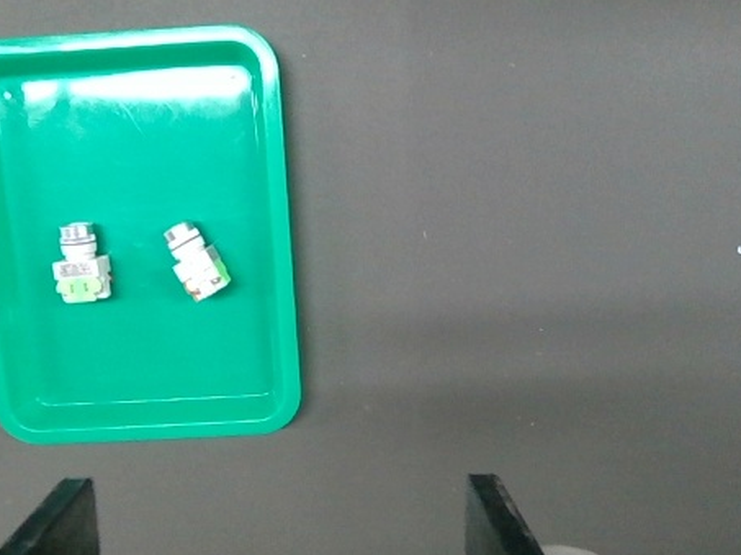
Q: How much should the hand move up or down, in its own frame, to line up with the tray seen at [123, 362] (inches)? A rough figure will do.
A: The gripper should go 2 in down.
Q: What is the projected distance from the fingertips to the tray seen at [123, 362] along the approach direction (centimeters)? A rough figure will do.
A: I'd say 39 cm.
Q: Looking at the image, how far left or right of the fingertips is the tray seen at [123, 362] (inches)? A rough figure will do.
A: 7 in to the left, approximately.
